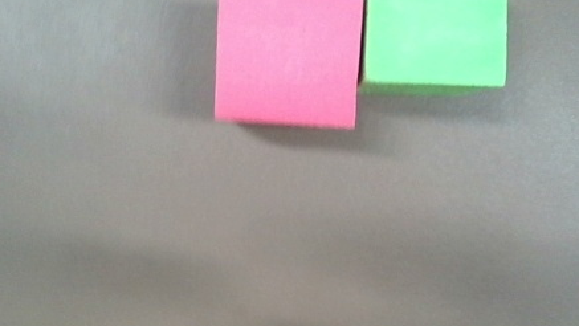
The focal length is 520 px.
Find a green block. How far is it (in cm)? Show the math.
Position in the image: (436, 12)
Opposite edges: (366, 13), (507, 16)
Apparent size = sqrt((507 - 366)**2 + (16 - 13)**2) = 141 px
Physical size ~ 6.0 cm
Depth = focal length * physical size / apparent size = 520 * 6.0 / 141 = 22.1 cm
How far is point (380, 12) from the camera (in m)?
0.21
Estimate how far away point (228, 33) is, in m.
0.21
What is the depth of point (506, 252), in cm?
29.3
